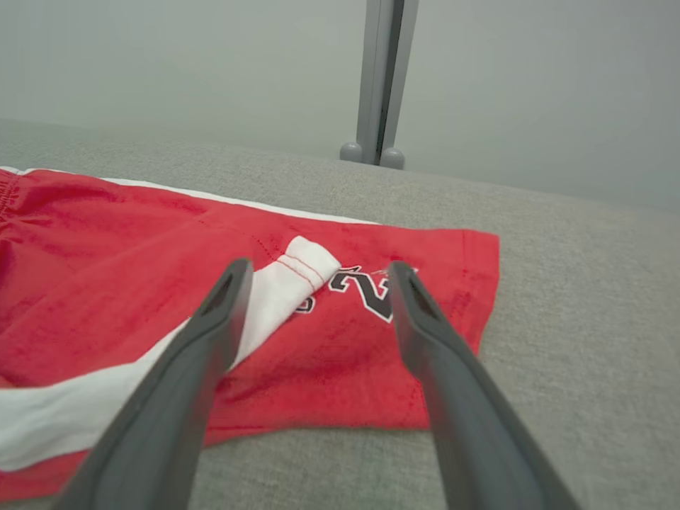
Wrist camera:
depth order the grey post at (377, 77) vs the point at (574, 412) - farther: The grey post at (377, 77)
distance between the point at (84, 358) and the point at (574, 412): 8.0 inches
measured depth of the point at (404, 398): 5.3 inches
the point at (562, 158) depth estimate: 20.3 inches
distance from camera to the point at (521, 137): 20.3 inches
